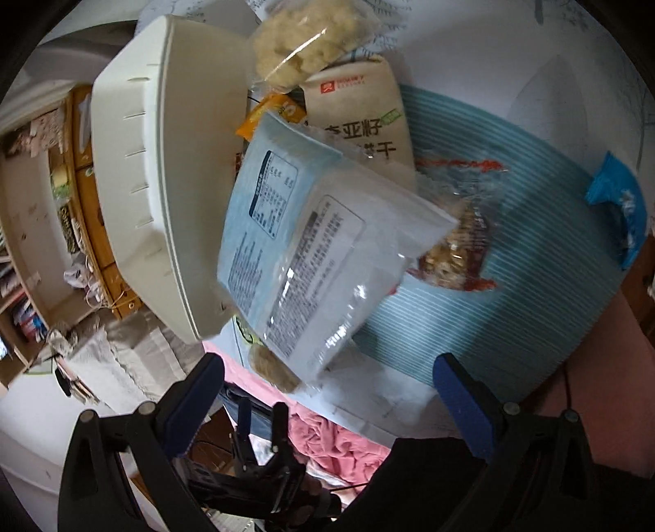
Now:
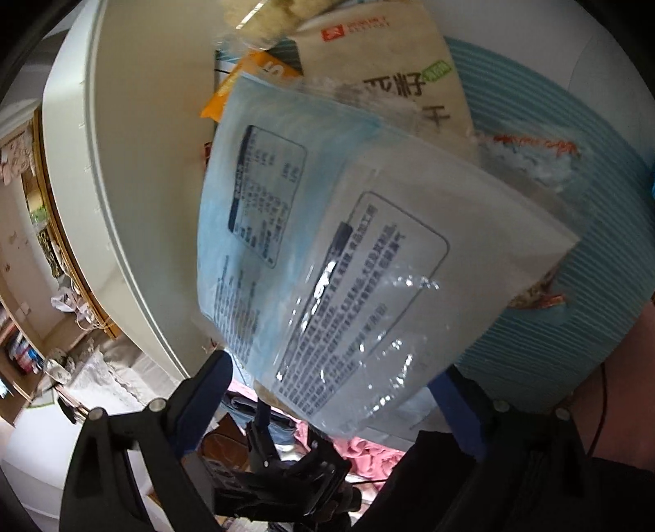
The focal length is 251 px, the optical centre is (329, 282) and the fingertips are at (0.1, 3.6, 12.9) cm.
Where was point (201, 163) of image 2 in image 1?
[232, 167]
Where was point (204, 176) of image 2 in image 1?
[236, 177]
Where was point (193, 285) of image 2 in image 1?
[215, 256]
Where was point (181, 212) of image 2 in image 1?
[213, 201]
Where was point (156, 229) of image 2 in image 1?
[194, 211]
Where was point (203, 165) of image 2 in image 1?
[234, 168]
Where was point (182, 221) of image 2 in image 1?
[213, 208]
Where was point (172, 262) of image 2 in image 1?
[201, 238]
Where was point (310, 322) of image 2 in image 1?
[293, 274]
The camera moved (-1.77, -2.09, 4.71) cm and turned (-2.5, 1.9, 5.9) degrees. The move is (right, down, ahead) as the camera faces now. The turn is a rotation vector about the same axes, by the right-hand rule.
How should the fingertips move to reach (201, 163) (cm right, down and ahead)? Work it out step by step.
Match in image 1: (232, 167)
Lens distortion: too large to triangulate
Depth by eye ≈ 12.6 cm
Right of the camera ≈ -7.8 cm
Down from the camera ≈ -7.2 cm
Offset = (right, down, depth) - fingertips = (-7.8, -7.2, 12.6) - (0.1, 3.6, 12.9) = (-7.9, -10.8, -0.3) cm
Is that point where the fingertips would close? no
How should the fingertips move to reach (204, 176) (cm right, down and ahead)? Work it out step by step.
Match in image 1: (236, 177)
Lens distortion: too large to triangulate
Depth by eye ≈ 13.3 cm
Right of the camera ≈ -7.8 cm
Down from the camera ≈ -6.6 cm
Offset = (right, down, depth) - fingertips = (-7.8, -6.6, 13.3) - (0.1, 3.6, 12.9) = (-7.9, -10.2, 0.4) cm
Is that point where the fingertips would close? no
